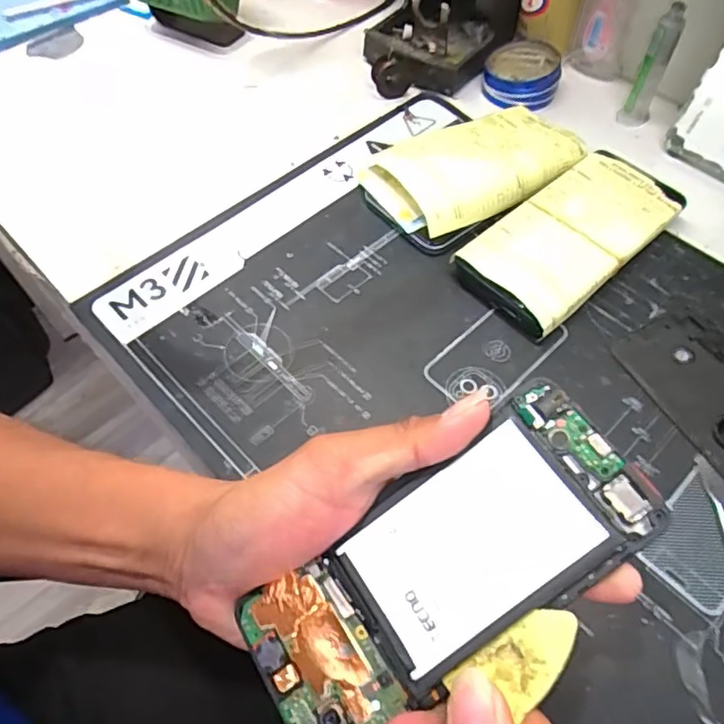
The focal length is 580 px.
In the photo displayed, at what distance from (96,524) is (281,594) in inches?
3.37

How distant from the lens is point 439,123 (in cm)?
46.3

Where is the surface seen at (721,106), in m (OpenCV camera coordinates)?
(0.255, -0.182, 0.415)

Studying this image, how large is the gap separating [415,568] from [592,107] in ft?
1.420

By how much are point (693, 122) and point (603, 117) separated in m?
0.074

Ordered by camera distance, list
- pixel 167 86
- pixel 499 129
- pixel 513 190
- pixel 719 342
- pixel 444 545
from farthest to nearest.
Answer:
pixel 167 86
pixel 499 129
pixel 513 190
pixel 719 342
pixel 444 545

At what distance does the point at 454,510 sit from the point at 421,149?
28.8cm

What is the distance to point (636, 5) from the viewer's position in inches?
18.04

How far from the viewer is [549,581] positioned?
0.674ft

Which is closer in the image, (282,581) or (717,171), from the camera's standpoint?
(282,581)

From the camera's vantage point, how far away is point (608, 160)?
0.411 metres

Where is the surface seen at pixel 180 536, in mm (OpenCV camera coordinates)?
(-74, 71, 237)

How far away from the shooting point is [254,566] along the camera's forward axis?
221mm

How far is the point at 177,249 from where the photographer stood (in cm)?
39.7

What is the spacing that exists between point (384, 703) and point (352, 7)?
0.618 meters

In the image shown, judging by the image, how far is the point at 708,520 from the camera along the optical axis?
298 millimetres

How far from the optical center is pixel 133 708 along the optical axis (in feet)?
1.209

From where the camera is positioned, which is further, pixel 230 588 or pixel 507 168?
pixel 507 168

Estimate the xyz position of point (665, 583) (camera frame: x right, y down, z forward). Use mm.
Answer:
(146, 107, 281)

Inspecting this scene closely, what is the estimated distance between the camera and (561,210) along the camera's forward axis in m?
0.391

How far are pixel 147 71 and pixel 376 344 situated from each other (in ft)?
1.250

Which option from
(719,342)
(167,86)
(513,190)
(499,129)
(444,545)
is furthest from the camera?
(167,86)

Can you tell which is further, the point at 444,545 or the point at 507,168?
the point at 507,168
